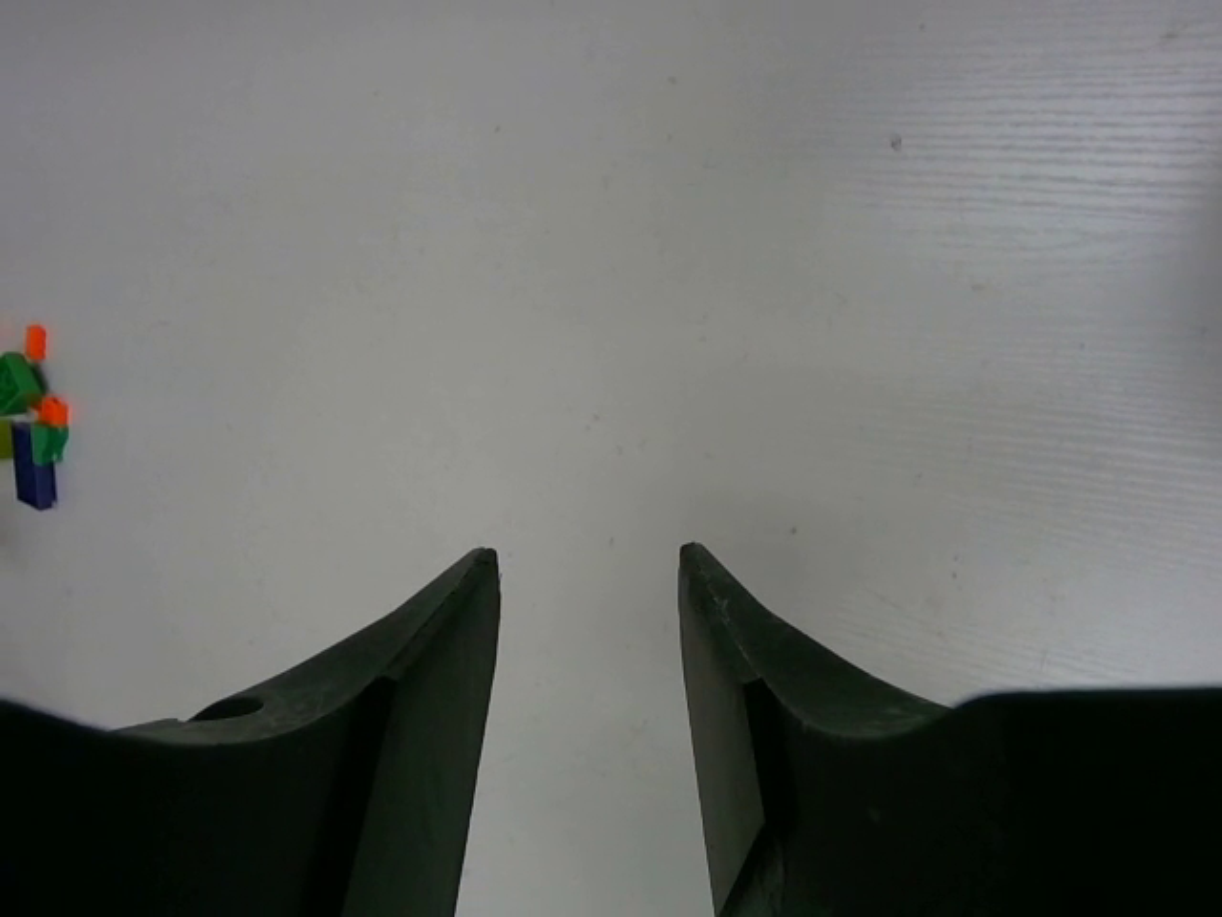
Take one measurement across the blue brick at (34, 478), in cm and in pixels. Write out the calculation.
Actual span: about 5.6 cm
Edge pixels: (31, 435), (37, 507)
Apparent span = sqrt((37 - 31)^2 + (507 - 435)^2) = 72 px
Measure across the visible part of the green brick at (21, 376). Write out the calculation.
Actual span: about 4.1 cm
Edge pixels: (21, 356), (21, 411)
Apparent span = 411 - 356 = 55 px
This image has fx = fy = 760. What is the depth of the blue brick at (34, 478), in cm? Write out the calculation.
Distance from the camera = focal length * actual span / apparent span = 760 * 5.6 / 72 = 59.1 cm
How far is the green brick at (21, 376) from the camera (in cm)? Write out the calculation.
Distance from the camera = focal length * actual span / apparent span = 760 * 4.1 / 55 = 56.7 cm
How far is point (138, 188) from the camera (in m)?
0.462
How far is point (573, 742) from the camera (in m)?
0.390
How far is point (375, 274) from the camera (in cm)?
38.9
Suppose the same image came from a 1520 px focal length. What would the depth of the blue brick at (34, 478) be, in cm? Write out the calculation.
Distance from the camera = focal length * actual span / apparent span = 1520 * 5.6 / 72 = 118.2 cm
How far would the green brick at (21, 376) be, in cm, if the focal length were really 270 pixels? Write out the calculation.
Distance from the camera = focal length * actual span / apparent span = 270 * 4.1 / 55 = 20.1 cm
